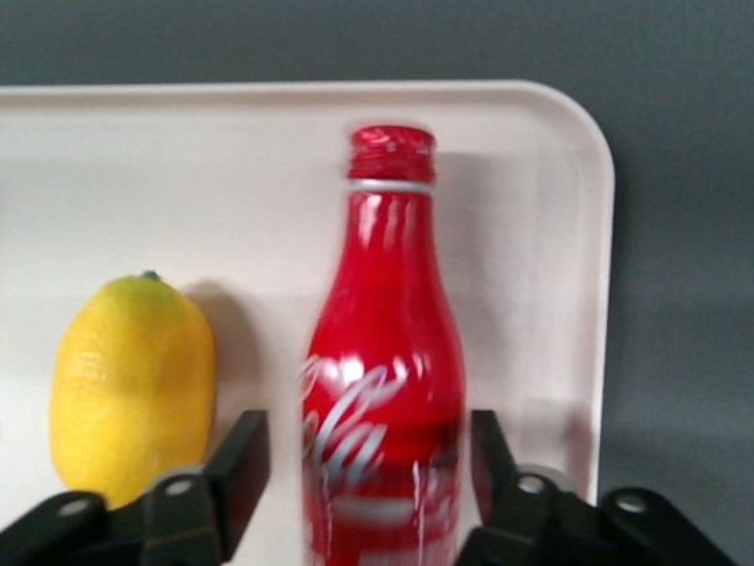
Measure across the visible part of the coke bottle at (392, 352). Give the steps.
True span ~ 4.6 cm
Endpoints: (308, 352), (460, 352)
Span in pixels = 460 - 308 = 152 px
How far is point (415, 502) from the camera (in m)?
0.145
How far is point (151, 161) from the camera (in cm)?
22.4
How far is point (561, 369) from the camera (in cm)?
19.2
